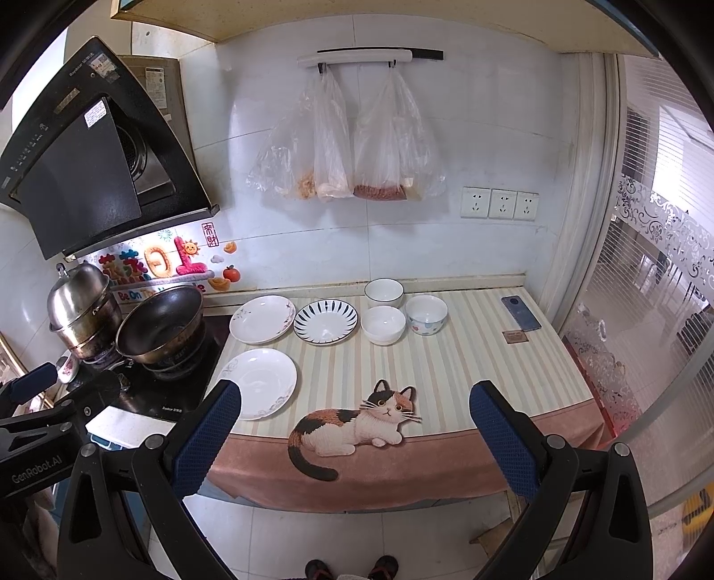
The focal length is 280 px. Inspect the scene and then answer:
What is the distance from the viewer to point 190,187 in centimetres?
54.0

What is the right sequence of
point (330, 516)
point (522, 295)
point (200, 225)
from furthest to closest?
1. point (330, 516)
2. point (522, 295)
3. point (200, 225)

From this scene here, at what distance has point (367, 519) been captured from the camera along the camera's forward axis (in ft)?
2.957

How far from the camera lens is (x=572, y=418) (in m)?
0.450

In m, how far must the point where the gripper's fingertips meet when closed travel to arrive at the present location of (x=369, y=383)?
0.509

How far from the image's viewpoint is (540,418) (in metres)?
0.475

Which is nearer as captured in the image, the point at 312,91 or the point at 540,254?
the point at 312,91

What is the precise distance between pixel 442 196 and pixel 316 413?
0.619 m

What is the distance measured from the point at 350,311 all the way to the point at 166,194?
2.021ft

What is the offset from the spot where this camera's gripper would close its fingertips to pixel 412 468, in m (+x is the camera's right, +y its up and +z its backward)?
(0.105, -0.274, -0.314)

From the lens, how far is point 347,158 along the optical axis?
541 mm

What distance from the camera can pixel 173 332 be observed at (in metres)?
0.690

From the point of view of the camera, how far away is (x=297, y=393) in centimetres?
60.2

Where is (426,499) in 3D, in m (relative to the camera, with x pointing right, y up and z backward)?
(0.165, -0.456, -0.506)

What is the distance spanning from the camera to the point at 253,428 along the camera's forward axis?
1.738 feet

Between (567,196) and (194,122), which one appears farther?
(567,196)

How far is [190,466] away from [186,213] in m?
0.701

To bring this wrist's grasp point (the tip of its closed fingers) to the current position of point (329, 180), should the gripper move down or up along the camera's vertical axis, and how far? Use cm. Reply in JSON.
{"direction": "up", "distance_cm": 30.0}

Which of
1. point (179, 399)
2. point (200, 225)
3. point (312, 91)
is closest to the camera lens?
point (312, 91)

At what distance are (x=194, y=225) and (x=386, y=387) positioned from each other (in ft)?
2.294

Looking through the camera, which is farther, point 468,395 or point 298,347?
point 298,347

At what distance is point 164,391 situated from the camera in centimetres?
59.1

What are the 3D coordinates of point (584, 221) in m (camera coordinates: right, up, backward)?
(0.632, 0.224, -0.541)

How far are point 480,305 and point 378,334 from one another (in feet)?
1.130

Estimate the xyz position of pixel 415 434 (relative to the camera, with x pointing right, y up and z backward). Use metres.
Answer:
(0.121, -0.265, -0.502)

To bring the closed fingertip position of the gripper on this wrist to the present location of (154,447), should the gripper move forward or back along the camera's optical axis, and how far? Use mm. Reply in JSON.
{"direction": "back", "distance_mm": 69}

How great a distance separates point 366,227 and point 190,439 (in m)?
0.716
